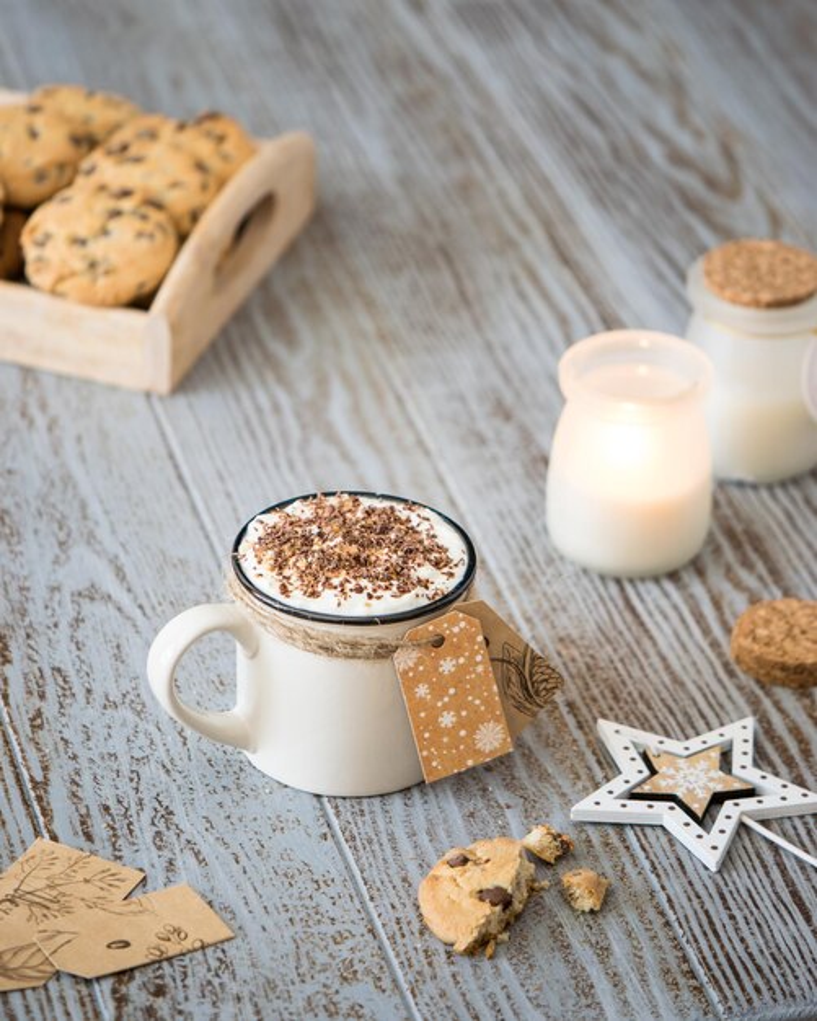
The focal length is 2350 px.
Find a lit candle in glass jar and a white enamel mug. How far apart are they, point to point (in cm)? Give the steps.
Lit candle in glass jar: pixel (631, 454), depth ~ 93.2 cm
White enamel mug: pixel (307, 692), depth ~ 79.9 cm
Difference across the image ~ 14.9 cm
Depth difference = 93.2 - 79.9 = 13.3 cm
Distance = sqrt(difference across the image**2 + depth difference**2) = sqrt(14.9**2 + 13.3**2) = 20.0 cm
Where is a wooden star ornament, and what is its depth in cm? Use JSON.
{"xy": [690, 782], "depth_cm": 83.0}
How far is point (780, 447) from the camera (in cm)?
101.5
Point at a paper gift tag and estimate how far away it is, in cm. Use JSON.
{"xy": [132, 933], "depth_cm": 76.5}
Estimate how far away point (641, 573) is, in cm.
95.6
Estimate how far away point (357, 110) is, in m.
1.346
